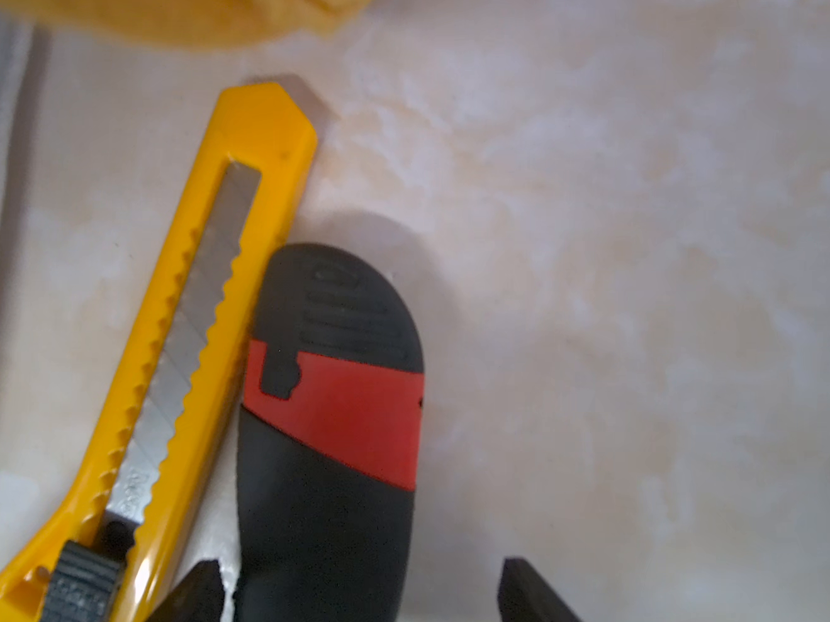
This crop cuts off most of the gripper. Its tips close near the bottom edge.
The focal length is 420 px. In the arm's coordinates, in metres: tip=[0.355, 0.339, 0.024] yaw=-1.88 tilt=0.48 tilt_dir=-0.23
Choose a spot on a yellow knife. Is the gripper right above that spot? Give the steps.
Yellow knife: at (161, 355)
Going straight down, the gripper lands at: (362, 592)
Offset right in the picture ≈ -0.047 m
Offset up in the picture ≈ 0.049 m
Picture right, in the arm's axes = (cos(yaw), sin(yaw)) = (cos(-1.88), sin(-1.88)) = (-0.304, -0.953)
Picture up, in the arm's axes = (-sin(yaw), cos(yaw)) = (0.953, -0.304)
Move = offset right · picture right + offset up · picture up = -0.047 · (-0.304, -0.953) + 0.049 · (0.953, -0.304) = (0.061, 0.030) m
New position = tip + move = (0.355, 0.339) + (0.061, 0.030) = (0.416, 0.369) m
Distance to move = √(0.061² + 0.030²) = 0.068 m
Lined up (within 0.02 m)? 0.068 ≥ 0.02, so no
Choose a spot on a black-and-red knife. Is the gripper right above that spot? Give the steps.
Black-and-red knife: at (333, 480)
Going straight down, the gripper lands at: (362, 592)
Offset right in the picture ≈ -0.006 m
Offset up in the picture ≈ 0.025 m
Picture right, in the arm's axes = (cos(yaw), sin(yaw)) = (cos(-1.88), sin(-1.88)) = (-0.304, -0.953)
Picture up, in the arm's axes = (-sin(yaw), cos(yaw)) = (0.953, -0.304)
Move = offset right · picture right + offset up · picture up = -0.006 · (-0.304, -0.953) + 0.025 · (0.953, -0.304) = (0.026, -0.002) m
New position = tip + move = (0.355, 0.339) + (0.026, -0.002) = (0.381, 0.337) m
Distance to move = √(0.026² + (-0.002)²) = 0.026 m
Lined up (within 0.02 m)? 0.026 ≥ 0.02, so no
